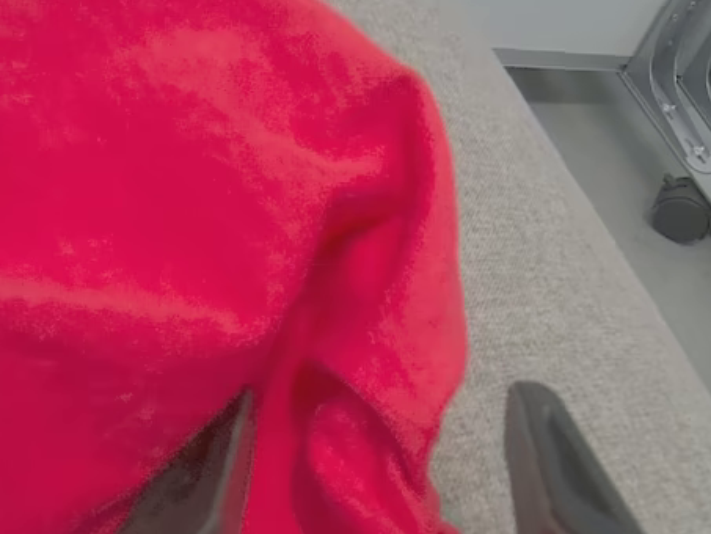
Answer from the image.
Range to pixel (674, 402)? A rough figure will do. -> About 16 cm from the camera.
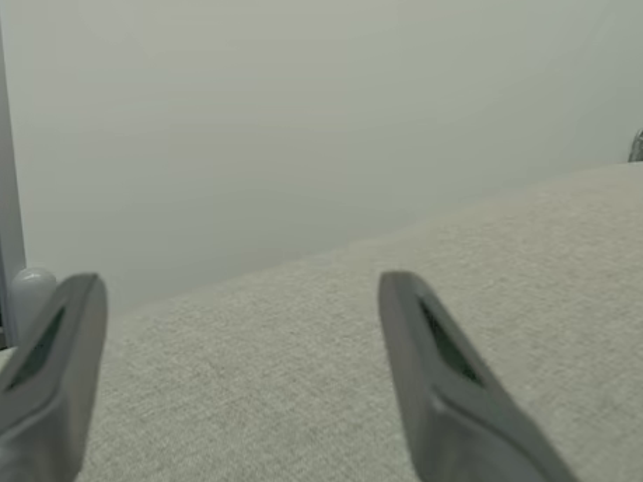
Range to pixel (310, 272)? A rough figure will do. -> About 33 cm from the camera.
